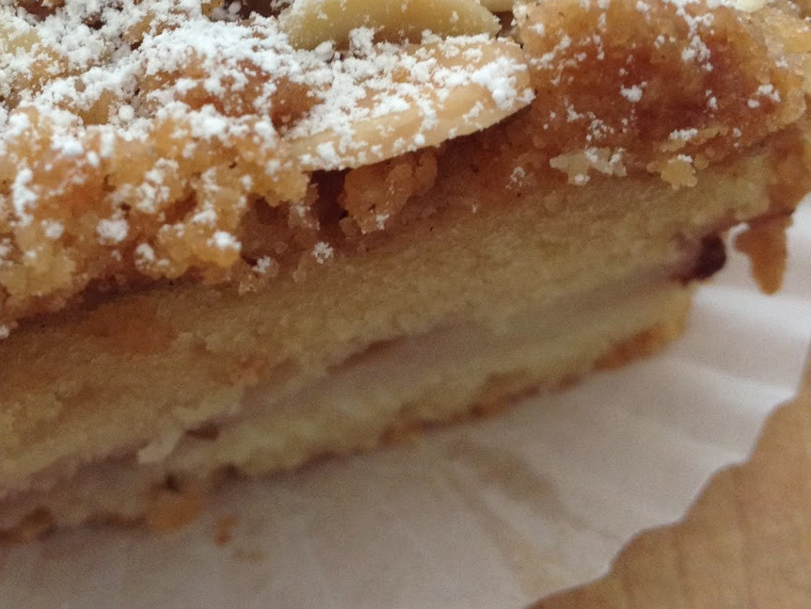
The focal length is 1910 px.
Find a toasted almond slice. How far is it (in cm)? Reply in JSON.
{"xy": [411, 103], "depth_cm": 11.6}
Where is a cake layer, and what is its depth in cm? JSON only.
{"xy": [283, 372], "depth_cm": 13.6}
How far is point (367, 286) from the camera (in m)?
0.130
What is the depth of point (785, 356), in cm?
14.7
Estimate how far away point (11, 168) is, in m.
0.112
